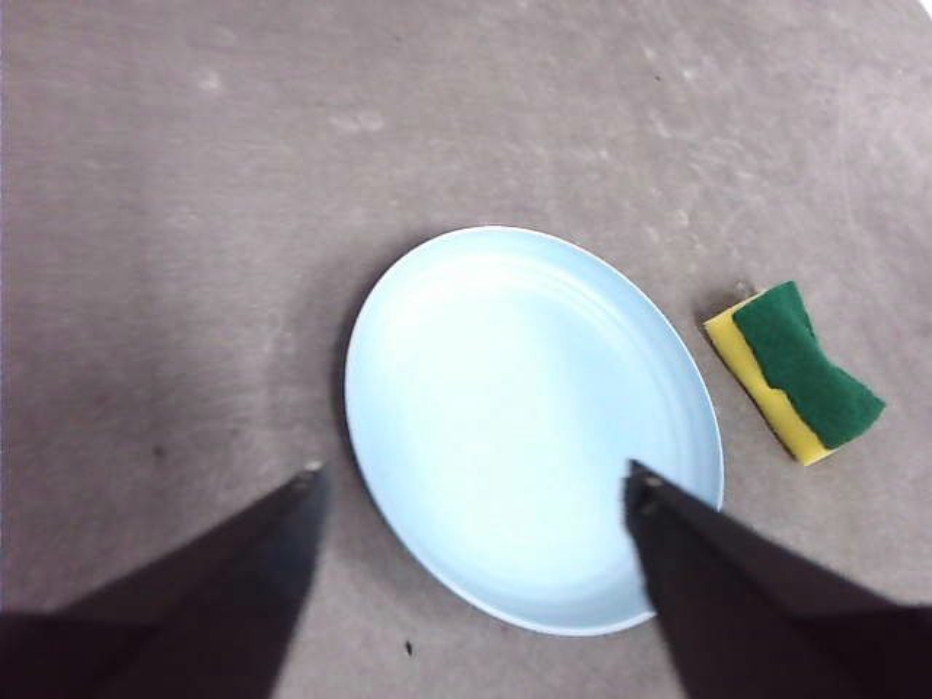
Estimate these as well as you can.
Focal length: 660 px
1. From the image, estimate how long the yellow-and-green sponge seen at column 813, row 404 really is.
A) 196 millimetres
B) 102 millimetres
B
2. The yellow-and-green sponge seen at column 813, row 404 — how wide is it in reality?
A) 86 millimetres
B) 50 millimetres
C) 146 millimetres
B
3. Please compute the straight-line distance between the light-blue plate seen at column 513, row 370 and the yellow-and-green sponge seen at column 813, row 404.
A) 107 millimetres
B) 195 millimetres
B
